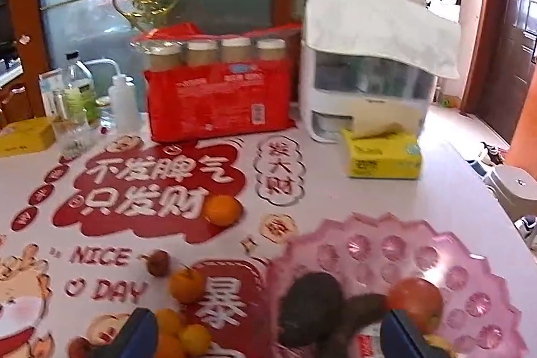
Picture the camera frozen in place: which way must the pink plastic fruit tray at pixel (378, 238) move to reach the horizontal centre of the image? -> Left.
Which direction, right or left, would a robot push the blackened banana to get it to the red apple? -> Right.
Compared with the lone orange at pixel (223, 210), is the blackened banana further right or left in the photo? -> Right.
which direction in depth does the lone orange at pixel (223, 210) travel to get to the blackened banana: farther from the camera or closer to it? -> Closer.
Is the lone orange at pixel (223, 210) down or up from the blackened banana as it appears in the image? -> Up.
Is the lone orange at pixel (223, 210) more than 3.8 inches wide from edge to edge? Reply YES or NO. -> NO.
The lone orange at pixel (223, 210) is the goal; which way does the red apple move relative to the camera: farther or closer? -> Farther.
